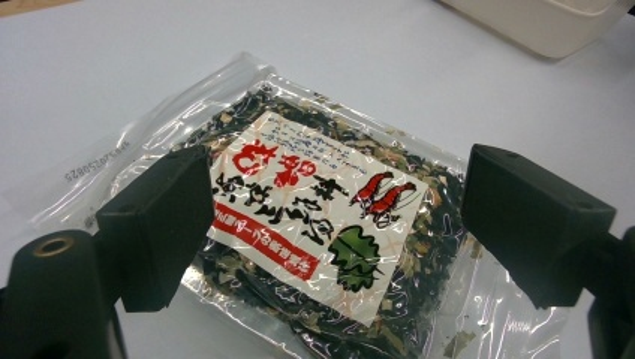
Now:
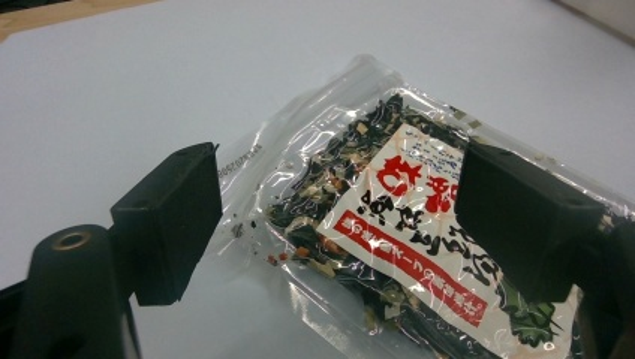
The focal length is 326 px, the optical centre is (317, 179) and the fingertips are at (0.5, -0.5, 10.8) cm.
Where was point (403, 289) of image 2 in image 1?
[240, 256]
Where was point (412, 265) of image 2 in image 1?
[252, 234]
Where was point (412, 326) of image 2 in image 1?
[245, 288]
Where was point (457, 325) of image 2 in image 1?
[288, 282]
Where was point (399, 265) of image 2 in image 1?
[239, 235]
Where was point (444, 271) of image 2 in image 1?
[282, 237]
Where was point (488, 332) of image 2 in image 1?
[316, 285]
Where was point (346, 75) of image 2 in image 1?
[220, 72]
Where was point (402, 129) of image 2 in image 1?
[263, 116]
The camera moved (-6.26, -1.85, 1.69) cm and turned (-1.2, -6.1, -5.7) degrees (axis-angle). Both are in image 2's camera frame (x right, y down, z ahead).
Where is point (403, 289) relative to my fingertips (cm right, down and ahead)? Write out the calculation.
In image 1: (240, 256)
Lens distortion: small
Corrected for the turn = (240, 256) rotated by (1.2, 6.1, 5.7) degrees = (269, 241)
Shift in x = 269 - 403 = -134 px
Pixels from centre = 269 - 317 = -48 px
Depth = (focal length * move right - pixels from centre * move ahead) / shift = (326 * (-6.26) - (-48) * 1.69) / (-134) = (-2040.76 - (-81.12)) / (-134) = -1959.64 / (-134) = 14.6 cm
Right of the camera = (x - centre x) * depth / focal length = (403 - 317) * 14.6 / 326 = 3.9 cm
Down from the camera = (y - centre y) * depth / focal length = (289 - 179) * 14.6 / 326 = 4.9 cm
Offset = (right, down, depth) - fingertips = (3.9, 4.9, 14.6) - (0.5, -0.5, 10.8) = (3.4, 5.4, 3.8) cm
Would the fingertips close on that exact spot? no
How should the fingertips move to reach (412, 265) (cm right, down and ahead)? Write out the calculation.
In image 1: (252, 234)
Lens distortion: small
Corrected for the turn = (252, 234) rotated by (1.2, 6.1, 5.7) degrees = (283, 221)
Shift in x = 283 - 412 = -129 px
Pixels from centre = 283 - 317 = -34 px
Depth = (focal length * move right - pixels from centre * move ahead) / shift = (326 * (-6.26) - (-34) * 1.69) / (-129) = (-2040.76 - (-57.46)) / (-129) = -1983.3 / (-129) = 15.4 cm
Right of the camera = (x - centre x) * depth / focal length = (412 - 317) * 15.4 / 326 = 4.5 cm
Down from the camera = (y - centre y) * depth / focal length = (265 - 179) * 15.4 / 326 = 4.1 cm
Offset = (right, down, depth) - fingertips = (4.5, 4.1, 15.4) - (0.5, -0.5, 10.8) = (4.0, 4.6, 4.6) cm
Would the fingertips close on that exact spot? no
